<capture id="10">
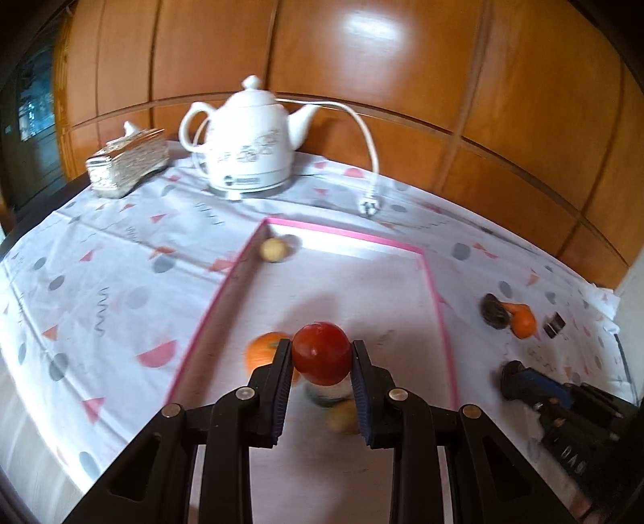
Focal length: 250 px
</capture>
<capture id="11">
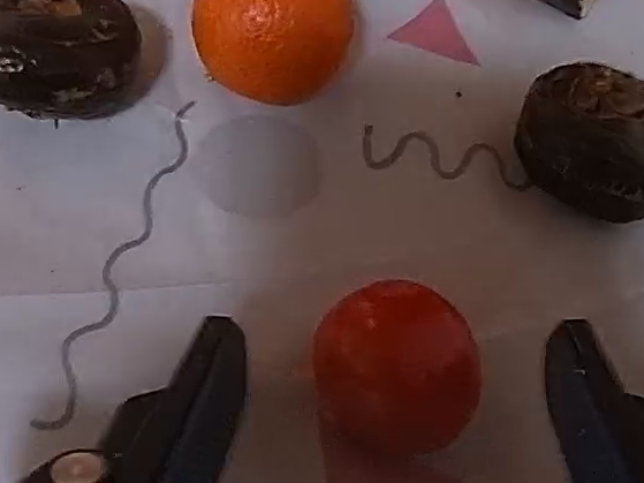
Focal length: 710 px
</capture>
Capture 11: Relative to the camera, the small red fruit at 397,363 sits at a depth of 11.2 cm.
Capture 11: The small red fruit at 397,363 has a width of 2.9 cm.
